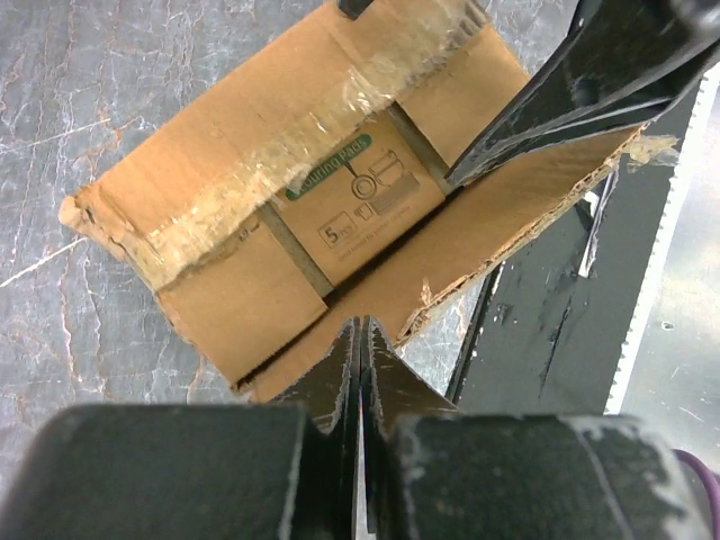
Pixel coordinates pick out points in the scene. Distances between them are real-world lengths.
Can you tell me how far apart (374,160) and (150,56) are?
221mm

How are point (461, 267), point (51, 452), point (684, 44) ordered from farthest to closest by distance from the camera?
point (461, 267) → point (684, 44) → point (51, 452)

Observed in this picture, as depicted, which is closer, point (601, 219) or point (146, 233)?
point (146, 233)

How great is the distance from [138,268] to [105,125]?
194 millimetres

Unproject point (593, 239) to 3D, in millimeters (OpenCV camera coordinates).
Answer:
(179, -26, 345)

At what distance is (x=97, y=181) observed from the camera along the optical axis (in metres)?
0.186

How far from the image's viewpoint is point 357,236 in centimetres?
22.3

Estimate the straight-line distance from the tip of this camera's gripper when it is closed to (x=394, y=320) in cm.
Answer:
1.4

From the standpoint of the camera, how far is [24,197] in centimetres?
31.5

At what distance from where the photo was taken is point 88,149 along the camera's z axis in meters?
0.320

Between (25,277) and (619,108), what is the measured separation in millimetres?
374

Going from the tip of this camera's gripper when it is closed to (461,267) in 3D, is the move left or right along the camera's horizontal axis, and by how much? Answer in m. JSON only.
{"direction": "right", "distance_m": 0.036}

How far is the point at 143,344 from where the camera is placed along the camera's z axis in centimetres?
31.9

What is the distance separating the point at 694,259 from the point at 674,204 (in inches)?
1.89

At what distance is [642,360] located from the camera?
349 millimetres

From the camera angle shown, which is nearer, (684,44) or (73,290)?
(684,44)

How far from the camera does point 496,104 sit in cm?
20.9

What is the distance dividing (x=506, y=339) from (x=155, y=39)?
1.147 feet

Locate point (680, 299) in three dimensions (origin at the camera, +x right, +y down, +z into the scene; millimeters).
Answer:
(254, 23, 353)

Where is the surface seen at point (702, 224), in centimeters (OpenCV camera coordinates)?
(27.5, -3.9, 35.7)

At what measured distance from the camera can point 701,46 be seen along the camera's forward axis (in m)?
0.078

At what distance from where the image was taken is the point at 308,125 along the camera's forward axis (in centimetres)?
19.3

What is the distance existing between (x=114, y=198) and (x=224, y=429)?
18.6 cm

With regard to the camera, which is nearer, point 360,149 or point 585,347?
point 360,149

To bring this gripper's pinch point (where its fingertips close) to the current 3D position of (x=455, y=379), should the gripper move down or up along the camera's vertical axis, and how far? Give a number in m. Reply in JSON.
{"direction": "down", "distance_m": 0.064}

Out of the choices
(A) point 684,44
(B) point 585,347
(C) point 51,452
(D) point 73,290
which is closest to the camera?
(C) point 51,452

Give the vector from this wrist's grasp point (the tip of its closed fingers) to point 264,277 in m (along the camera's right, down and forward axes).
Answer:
(-0.045, -0.016, 0.055)
